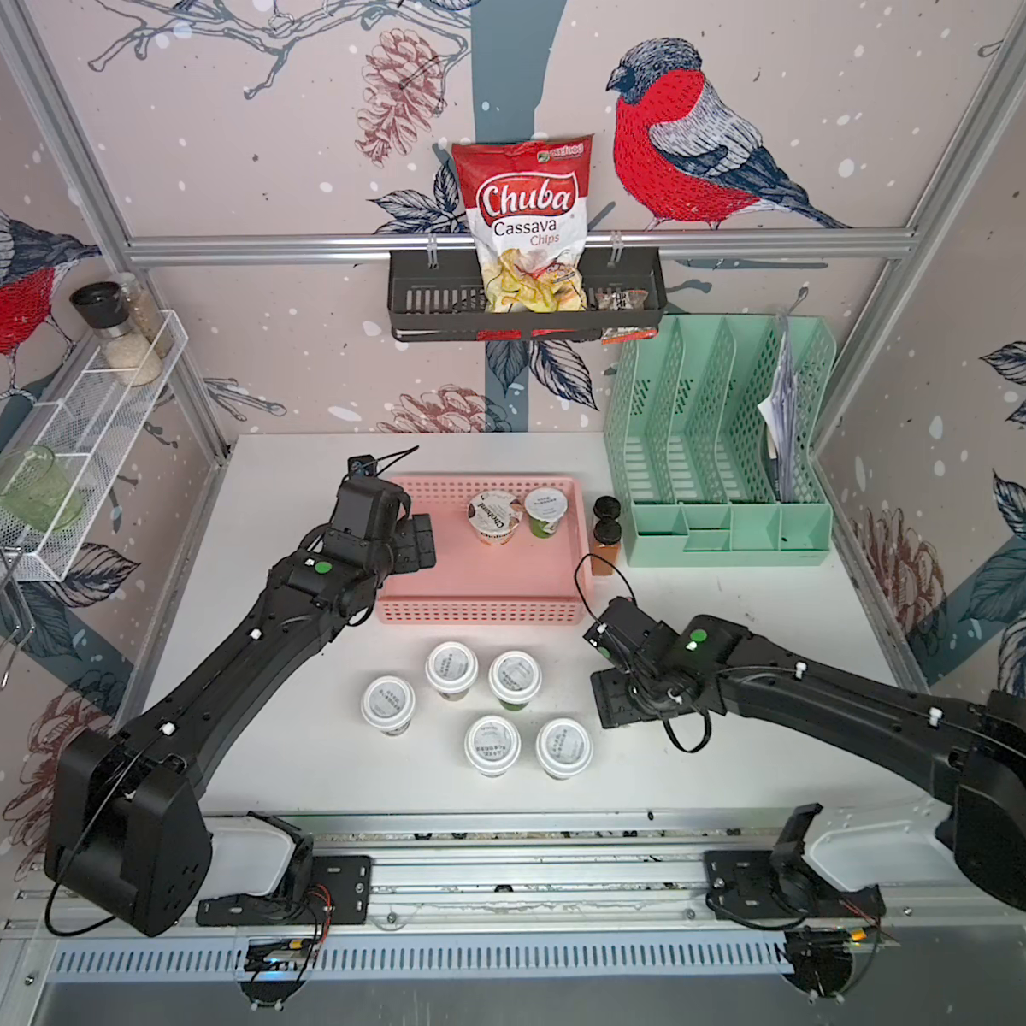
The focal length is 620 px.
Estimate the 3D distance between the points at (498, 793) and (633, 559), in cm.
42.4
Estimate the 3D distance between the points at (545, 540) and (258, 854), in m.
0.639
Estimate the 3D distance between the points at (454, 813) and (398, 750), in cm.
11.1
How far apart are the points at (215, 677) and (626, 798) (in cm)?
59.7
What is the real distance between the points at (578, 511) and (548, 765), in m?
0.407
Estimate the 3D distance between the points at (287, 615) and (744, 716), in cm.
41.7
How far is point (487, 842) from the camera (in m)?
0.809
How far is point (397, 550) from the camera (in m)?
0.750
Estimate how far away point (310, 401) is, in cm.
121.8
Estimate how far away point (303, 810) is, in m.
0.815
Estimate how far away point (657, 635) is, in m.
0.649
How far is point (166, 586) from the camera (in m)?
1.096
